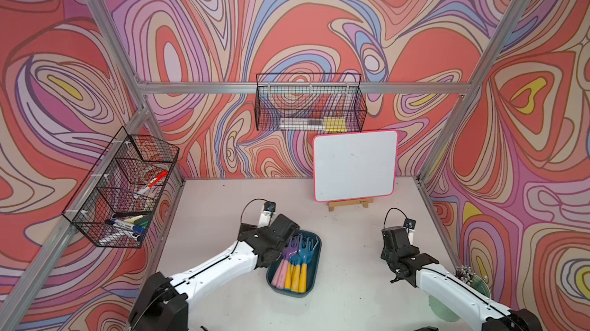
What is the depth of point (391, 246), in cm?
69.9
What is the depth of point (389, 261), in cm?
70.8
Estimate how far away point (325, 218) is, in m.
1.089
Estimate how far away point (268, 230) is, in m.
0.657
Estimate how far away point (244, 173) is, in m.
1.246
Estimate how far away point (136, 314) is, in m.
0.456
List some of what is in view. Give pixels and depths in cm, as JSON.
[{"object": "blue rake yellow handle", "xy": [306, 252], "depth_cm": 90.8}, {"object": "wooden easel stand", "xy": [331, 205], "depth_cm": 107.8}, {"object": "pink framed whiteboard", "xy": [353, 165], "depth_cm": 103.6}]
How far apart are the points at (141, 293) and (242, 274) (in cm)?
19.1
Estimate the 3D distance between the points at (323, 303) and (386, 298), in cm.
21.6
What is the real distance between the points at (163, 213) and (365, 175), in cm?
89.2
